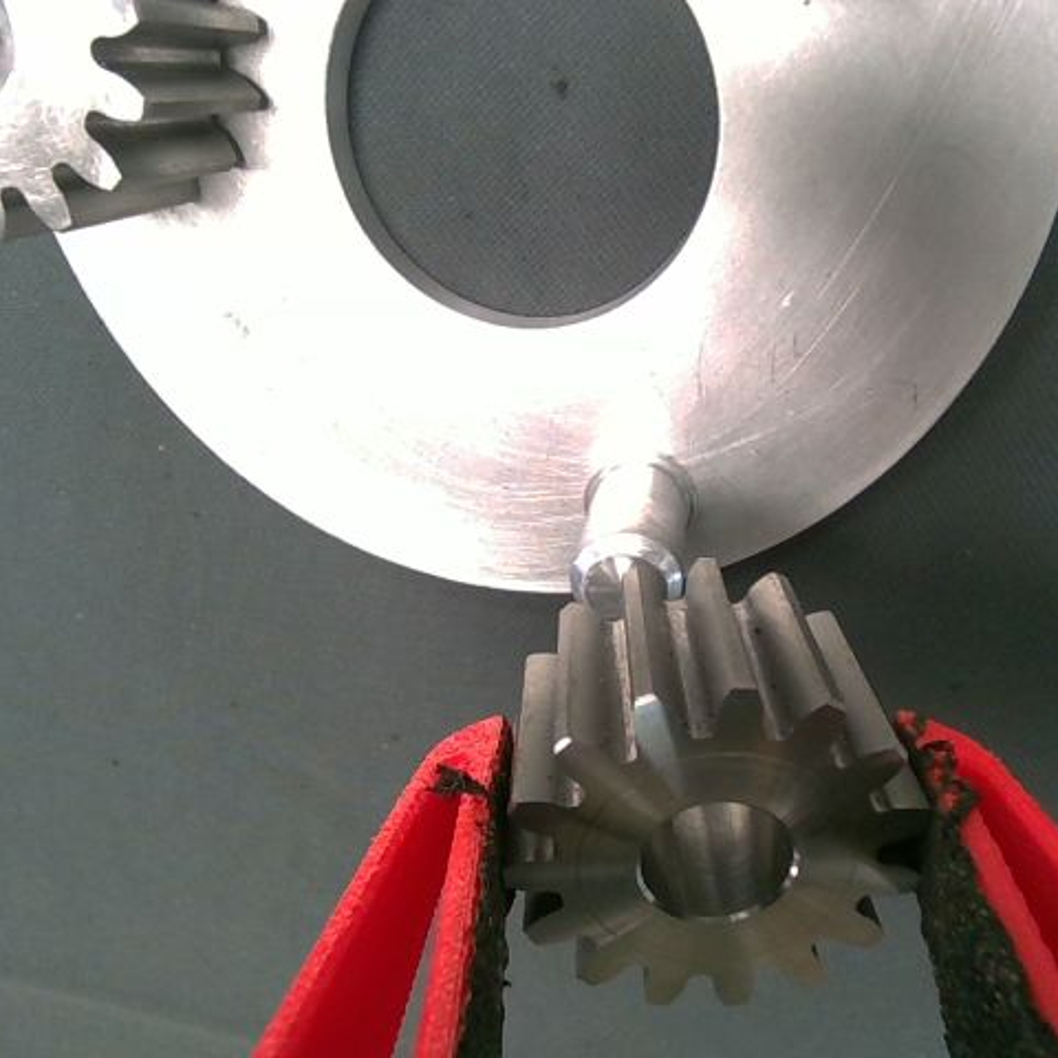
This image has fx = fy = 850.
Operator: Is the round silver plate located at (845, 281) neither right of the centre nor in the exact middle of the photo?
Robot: no
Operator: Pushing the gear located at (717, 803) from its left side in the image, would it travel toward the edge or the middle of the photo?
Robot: the edge
